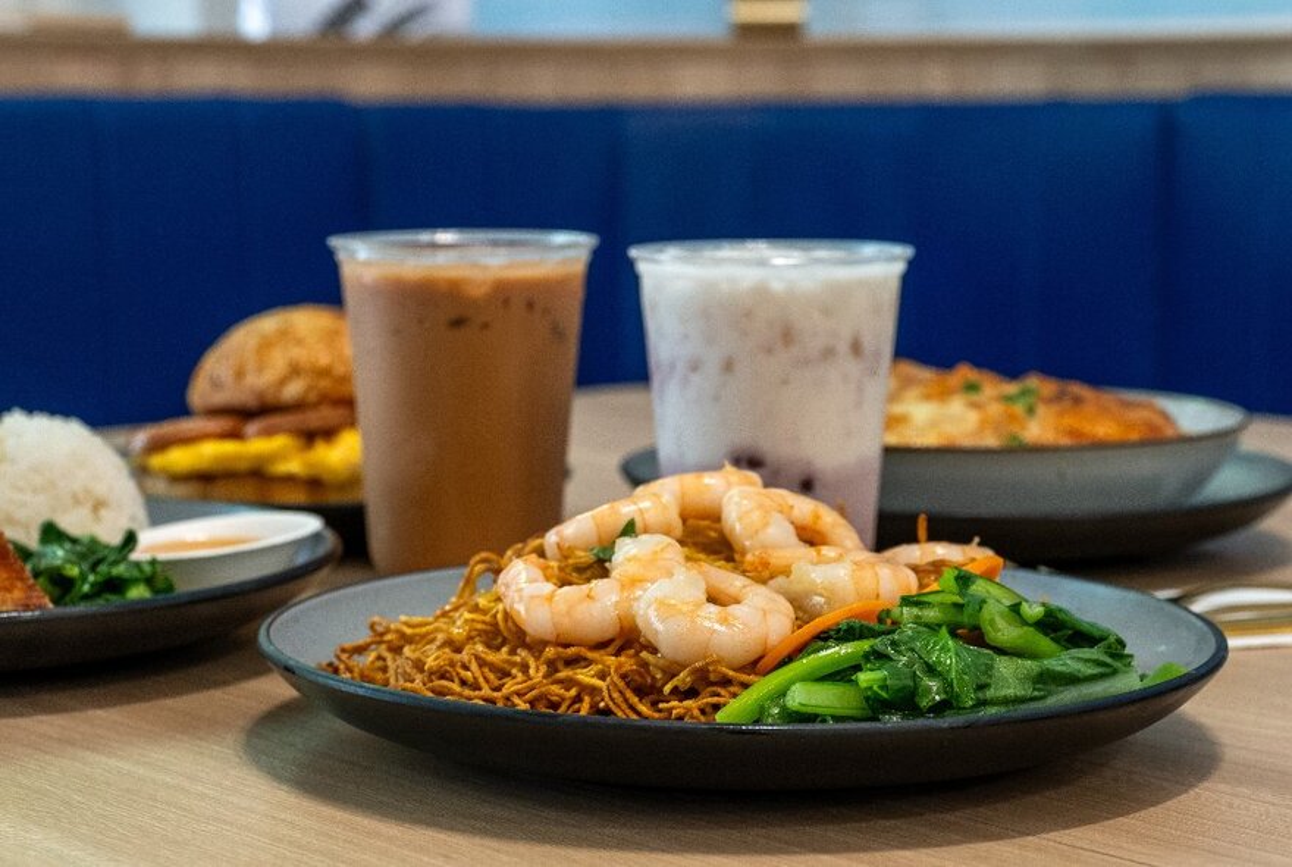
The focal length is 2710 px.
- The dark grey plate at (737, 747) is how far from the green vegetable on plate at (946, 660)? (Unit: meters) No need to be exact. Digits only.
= 0.07
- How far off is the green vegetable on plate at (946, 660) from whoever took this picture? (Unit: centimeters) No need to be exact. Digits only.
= 75
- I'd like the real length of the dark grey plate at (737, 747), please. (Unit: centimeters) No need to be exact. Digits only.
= 25
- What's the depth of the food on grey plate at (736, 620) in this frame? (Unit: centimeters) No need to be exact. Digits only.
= 77
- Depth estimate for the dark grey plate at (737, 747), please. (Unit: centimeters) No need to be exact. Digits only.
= 71
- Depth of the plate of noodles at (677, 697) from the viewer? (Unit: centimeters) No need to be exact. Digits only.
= 77
